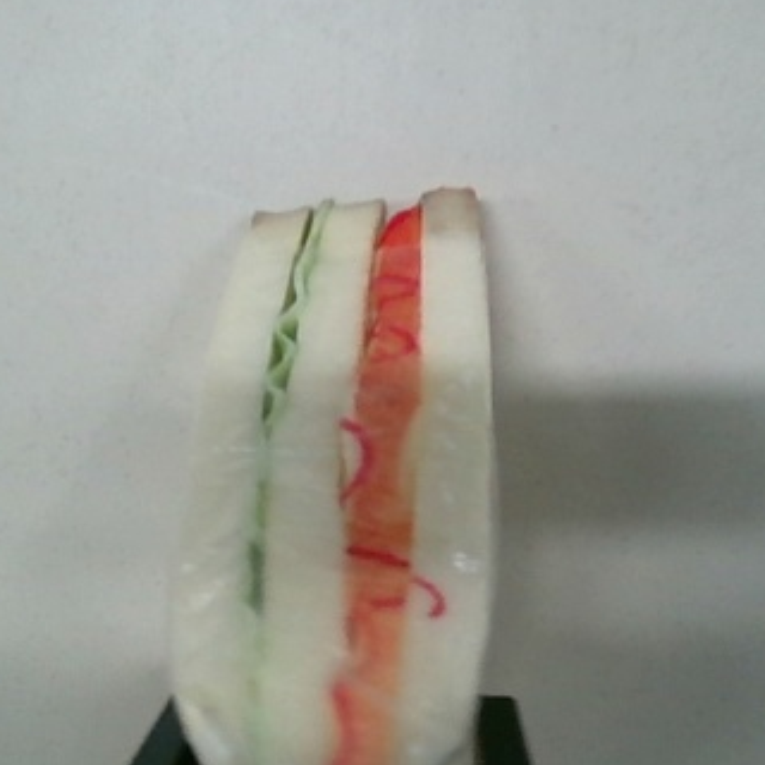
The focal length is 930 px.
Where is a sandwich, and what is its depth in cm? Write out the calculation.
Location: (340, 572)
Edges: (178, 596), (491, 596)
Span in pixels = 491 - 178 = 313 px
Real span: about 4.5 cm
Distance from the camera = focal length * real span / span in pixels = 930 * 4.5 / 313 = 13.4 cm
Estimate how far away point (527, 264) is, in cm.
19.0
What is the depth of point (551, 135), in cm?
18.5
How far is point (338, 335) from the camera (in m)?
0.152
